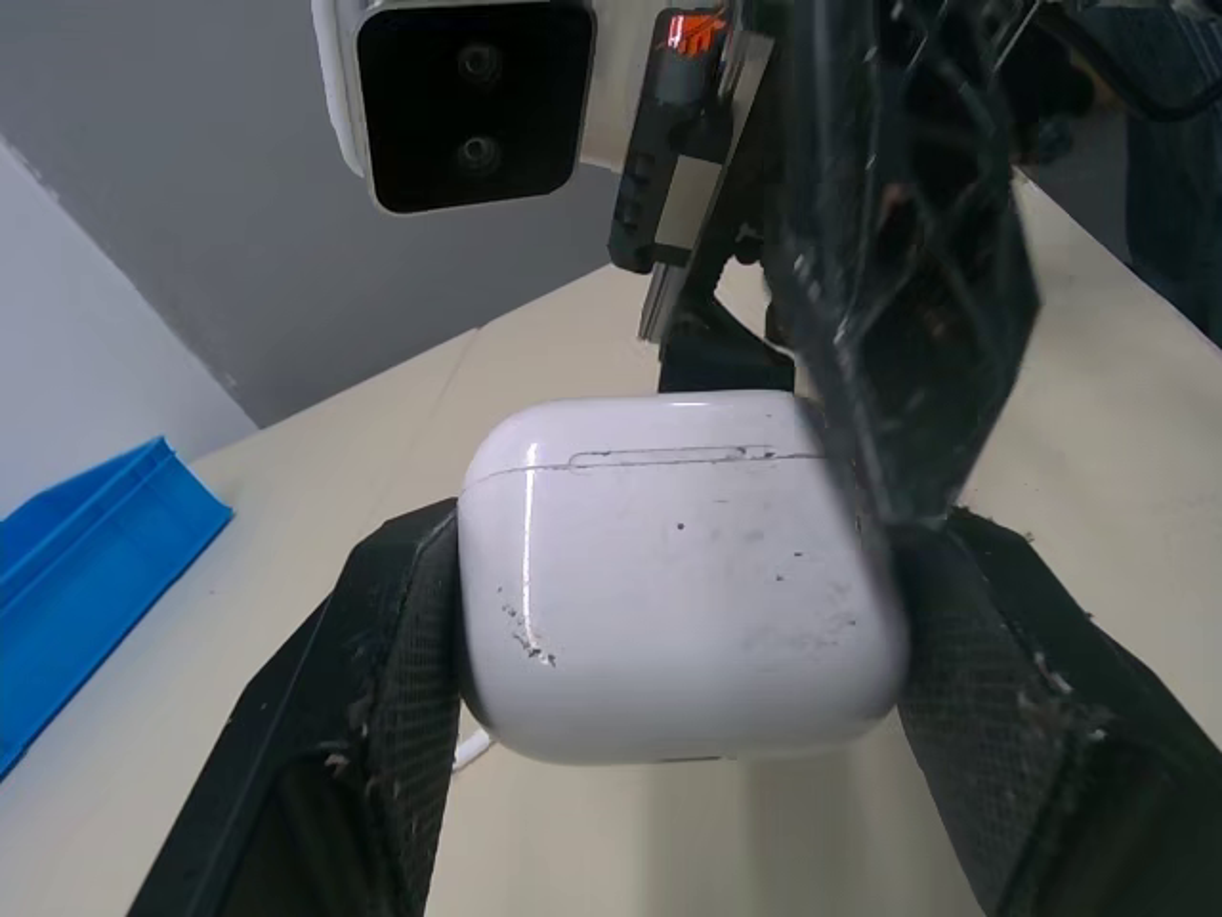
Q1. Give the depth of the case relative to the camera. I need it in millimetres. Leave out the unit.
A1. 77

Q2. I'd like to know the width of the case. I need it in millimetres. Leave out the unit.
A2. 45

